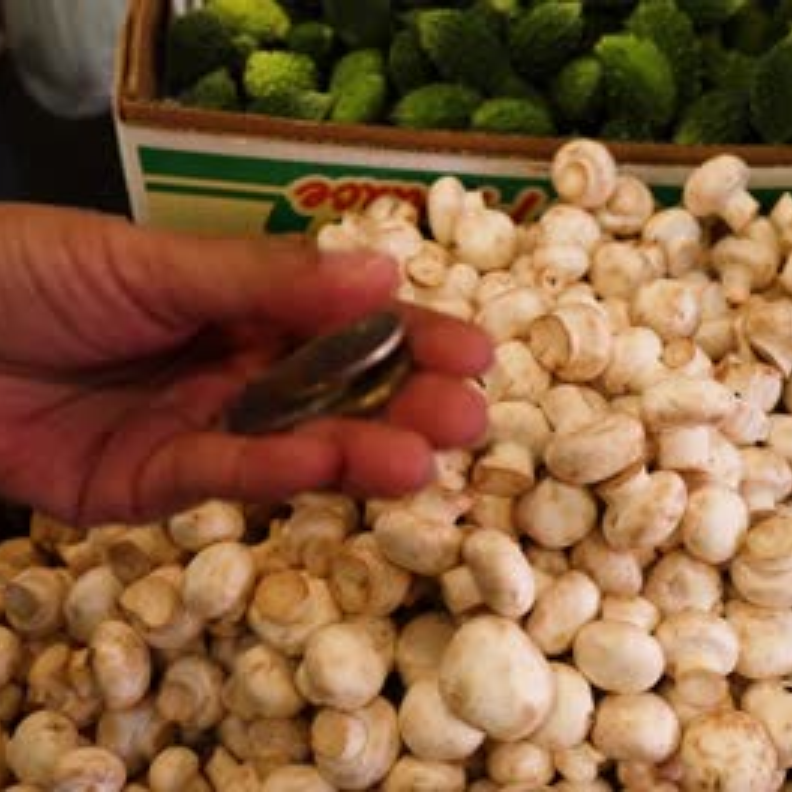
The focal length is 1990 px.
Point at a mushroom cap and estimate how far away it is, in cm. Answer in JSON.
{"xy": [496, 679], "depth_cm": 56.8}
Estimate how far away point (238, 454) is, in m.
0.546
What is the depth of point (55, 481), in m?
0.590
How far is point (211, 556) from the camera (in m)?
0.617
